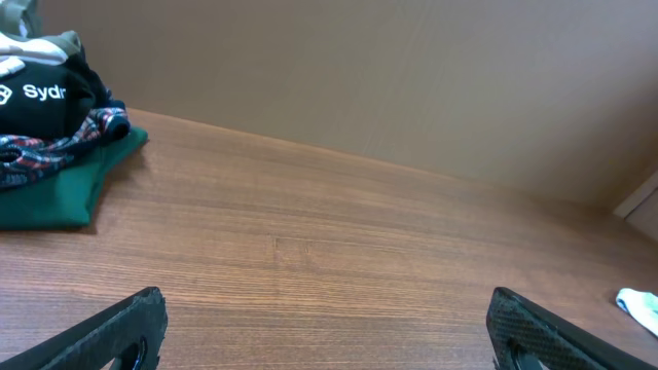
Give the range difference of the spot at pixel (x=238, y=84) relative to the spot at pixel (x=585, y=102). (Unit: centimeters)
-13.9 centimeters
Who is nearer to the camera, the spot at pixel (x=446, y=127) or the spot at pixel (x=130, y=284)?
The spot at pixel (x=130, y=284)
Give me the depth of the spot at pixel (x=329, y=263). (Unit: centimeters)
37.3 centimeters
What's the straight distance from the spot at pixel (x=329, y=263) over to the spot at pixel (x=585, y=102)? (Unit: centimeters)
67.7 centimeters
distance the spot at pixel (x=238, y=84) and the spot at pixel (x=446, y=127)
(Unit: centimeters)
40.8 centimeters
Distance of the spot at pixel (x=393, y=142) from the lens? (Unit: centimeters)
66.7 centimeters
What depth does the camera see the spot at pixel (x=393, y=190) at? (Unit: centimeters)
58.7 centimeters
